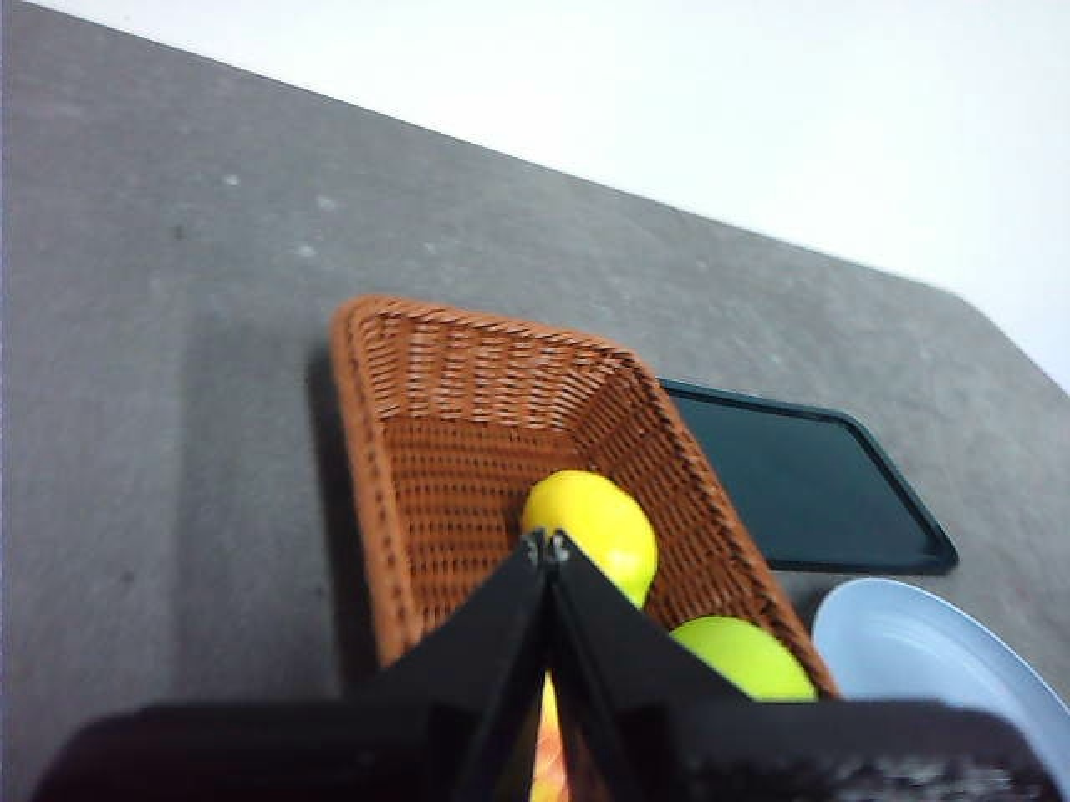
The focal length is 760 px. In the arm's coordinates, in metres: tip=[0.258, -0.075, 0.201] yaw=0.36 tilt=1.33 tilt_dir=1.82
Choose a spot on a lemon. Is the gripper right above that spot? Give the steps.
Lemon: at (587, 525)
Going straight down, the gripper lands: below the image
Gap right in the image ~ 0.073 m
Gap up in the image ~ 0.148 m
Image right, in the arm's axes = (cos(yaw), sin(yaw)) = (cos(0.36), sin(0.36)) = (0.936, 0.352)
Image up, in the arm's axes = (-sin(yaw), cos(yaw)) = (-0.352, 0.936)
Move = gap right * image right + gap up * image up = 0.073 * (0.936, 0.352) + 0.148 * (-0.352, 0.936) = (0.016, 0.164) m
New position = tip + move = (0.258, -0.075) + (0.016, 0.164) = (0.274, 0.089) m
Distance to move = sqrt(0.016**2 + 0.164**2) = 0.165 m
Lined up (within 0.02 m)? 0.165 >= 0.02, so no
